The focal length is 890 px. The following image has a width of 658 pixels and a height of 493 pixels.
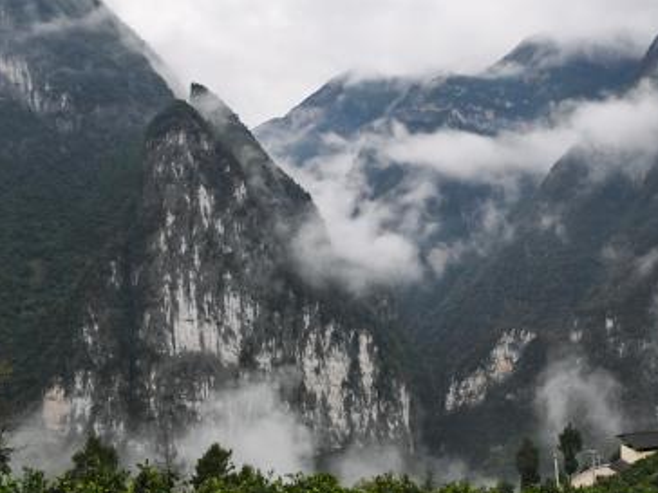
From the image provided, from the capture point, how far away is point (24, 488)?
22749mm

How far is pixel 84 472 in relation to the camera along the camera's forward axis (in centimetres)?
2802

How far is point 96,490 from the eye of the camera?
2359 cm

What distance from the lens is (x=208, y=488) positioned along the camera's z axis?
86.8 feet

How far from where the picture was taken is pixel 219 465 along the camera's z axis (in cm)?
4140

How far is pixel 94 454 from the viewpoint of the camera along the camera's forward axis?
52501 millimetres
